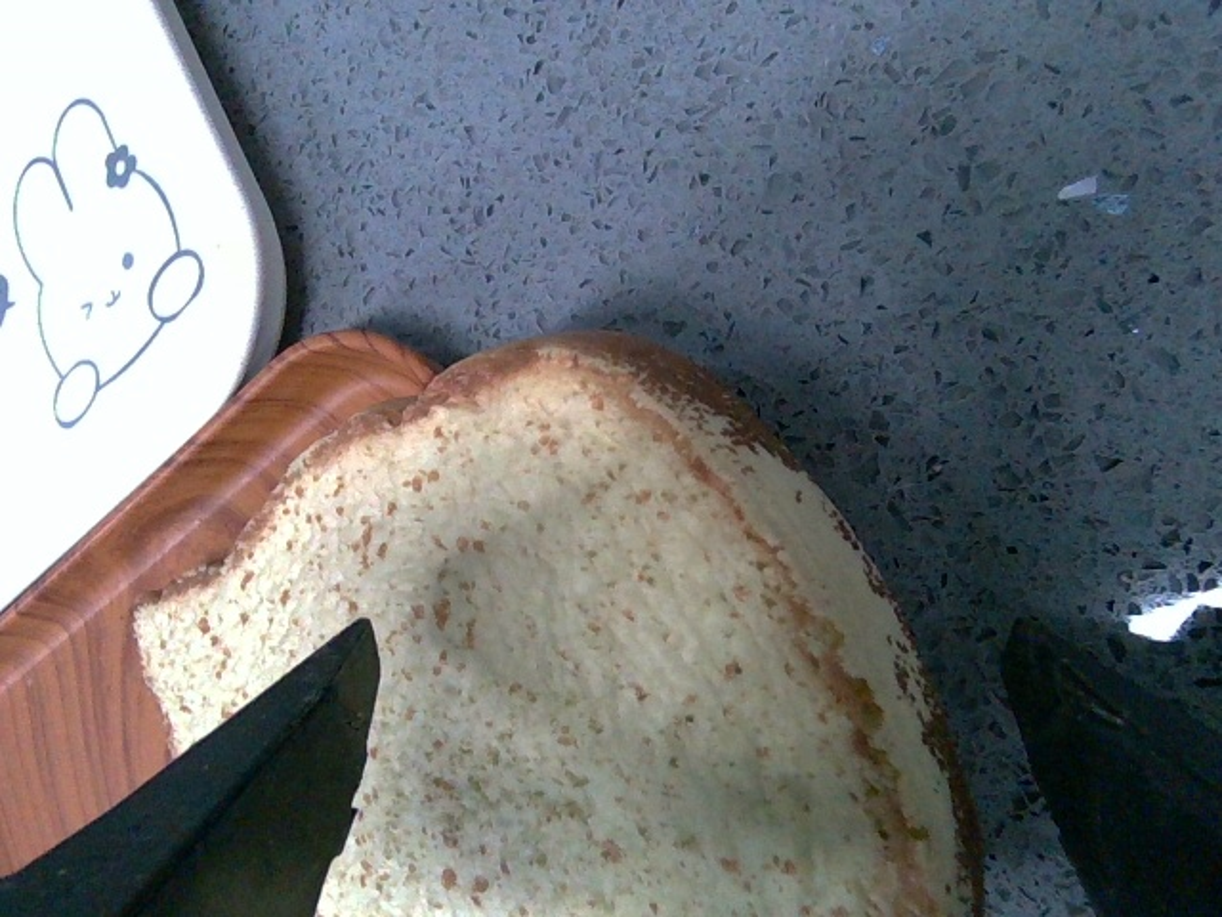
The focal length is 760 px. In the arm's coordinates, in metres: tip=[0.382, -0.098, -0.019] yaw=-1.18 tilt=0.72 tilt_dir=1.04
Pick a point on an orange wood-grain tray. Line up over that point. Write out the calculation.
Orange wood-grain tray: at (83, 726)
Going straight down, the gripper lands at: (671, 638)
Gap right in the image ≈ -0.173 m
Gap up in the image ≈ -0.044 m
Image right, in the arm's axes = (cos(yaw), sin(yaw)) = (cos(-1.18), sin(-1.18)) = (0.381, -0.925)
Image up, in the arm's axes = (-sin(yaw), cos(yaw)) = (0.925, 0.381)
Move = gap right · image right + gap up · image up = -0.173 · (0.381, -0.925) + (-0.044) · (0.925, 0.381) = (-0.107, 0.143) m
Goal = tip + move = (0.382, -0.098) + (-0.107, 0.143) = (0.275, 0.045) m
Distance to move = √((-0.107)² + 0.143²) = 0.179 m
Lined up before moving (within 0.02 m)? 0.179 ≥ 0.02, so no
